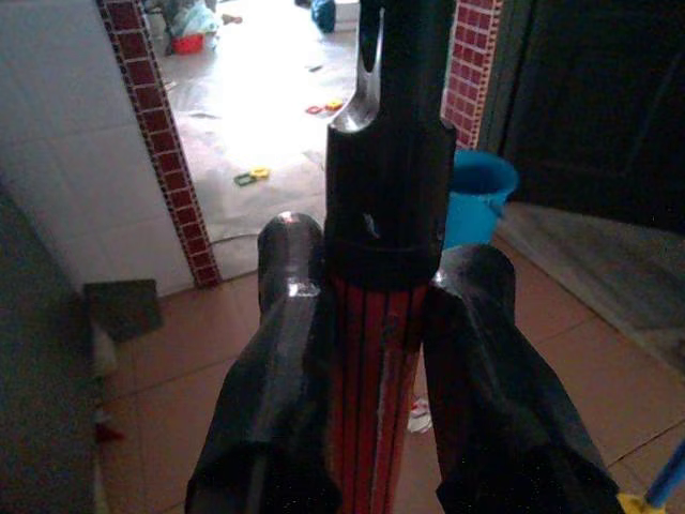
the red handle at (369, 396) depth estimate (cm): 9.6
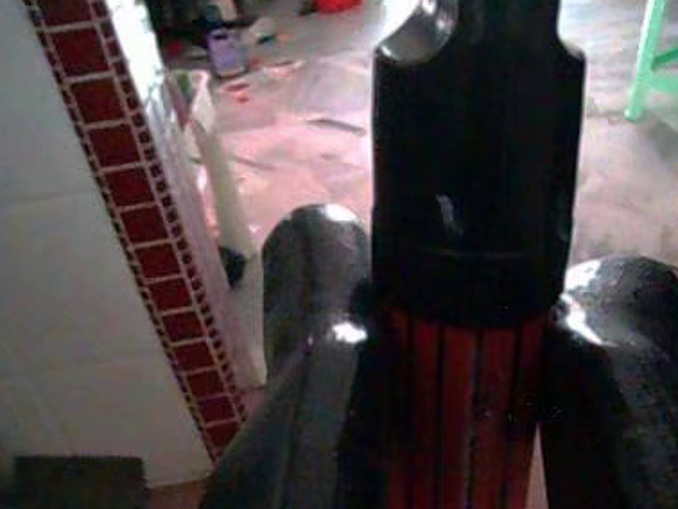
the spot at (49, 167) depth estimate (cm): 77.2
